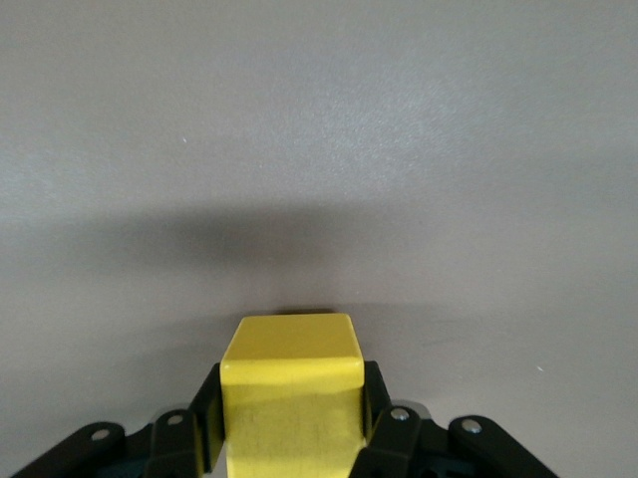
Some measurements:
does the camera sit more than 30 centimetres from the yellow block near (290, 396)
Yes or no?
No

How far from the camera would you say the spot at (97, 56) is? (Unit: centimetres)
~17.1 centimetres

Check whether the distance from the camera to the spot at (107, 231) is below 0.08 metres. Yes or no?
No

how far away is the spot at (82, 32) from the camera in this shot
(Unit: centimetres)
~16.9 centimetres

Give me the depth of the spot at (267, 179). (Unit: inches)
~7.1 inches

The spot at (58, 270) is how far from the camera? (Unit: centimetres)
~18.4 centimetres

